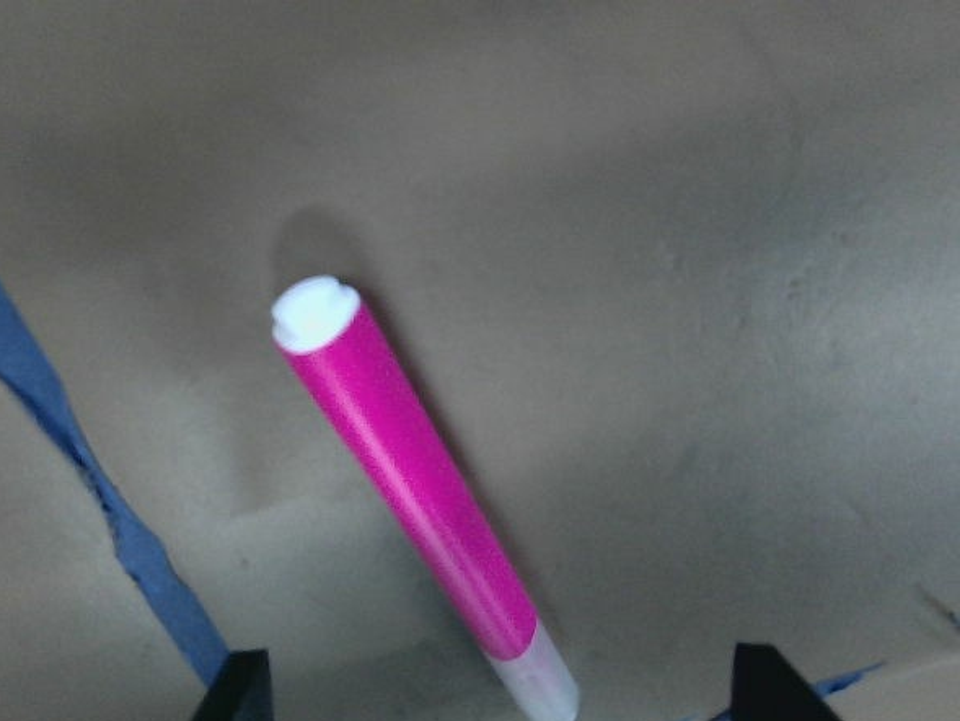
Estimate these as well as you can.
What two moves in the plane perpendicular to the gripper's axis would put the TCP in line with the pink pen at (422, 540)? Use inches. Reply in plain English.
Move 0.6 inches to the left and 1.2 inches up to align with the pink pen at (422, 540).
